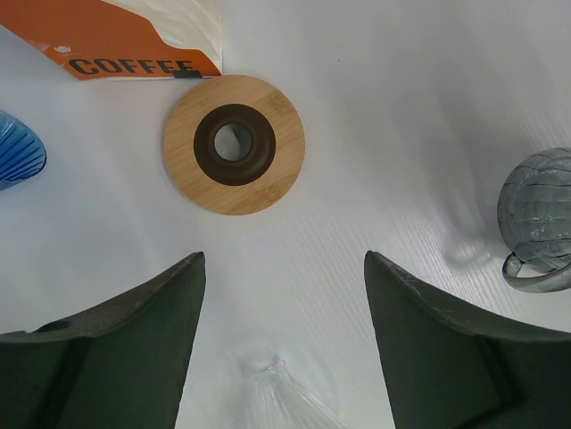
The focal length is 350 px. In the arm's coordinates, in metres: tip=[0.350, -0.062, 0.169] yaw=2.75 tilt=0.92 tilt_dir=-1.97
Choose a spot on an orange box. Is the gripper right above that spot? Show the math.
Orange box: pixel (94, 37)
Going straight down, the gripper lands at: (286, 244)
Error right in the picture ≈ -0.131 m
Error up in the picture ≈ 0.146 m
Picture right, in the arm's axes = (cos(yaw), sin(yaw)) = (cos(2.75), sin(2.75)) = (-0.924, 0.382)
Picture up, in the arm's axes = (-sin(yaw), cos(yaw)) = (-0.382, -0.924)
Move = error right · picture right + error up · picture up = -0.131 · (-0.924, 0.382) + 0.146 · (-0.382, -0.924) = (0.065, -0.185) m
Target = tip + move = (0.350, -0.062) + (0.065, -0.185) = (0.415, -0.247) m
Length of the move = √(0.065² + (-0.185)²) = 0.196 m
Lined up (within 0.02 m)? 0.196 ≥ 0.02, so no
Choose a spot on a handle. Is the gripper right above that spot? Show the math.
Handle: pixel (558, 281)
Going straight down, the gripper lands at: (286, 244)
Error right in the picture ≈ 0.187 m
Error up in the picture ≈ -0.025 m
Picture right, in the arm's axes = (cos(yaw), sin(yaw)) = (cos(2.75), sin(2.75)) = (-0.924, 0.382)
Picture up, in the arm's axes = (-sin(yaw), cos(yaw)) = (-0.382, -0.924)
Move = error right · picture right + error up · picture up = 0.187 · (-0.924, 0.382) + (-0.025) · (-0.382, -0.924) = (-0.163, 0.095) m
Target = tip + move = (0.350, -0.062) + (-0.163, 0.095) = (0.187, 0.033) m
Length of the move = √((-0.163)² + 0.095²) = 0.189 m
Lined up (within 0.02 m)? 0.189 ≥ 0.02, so no
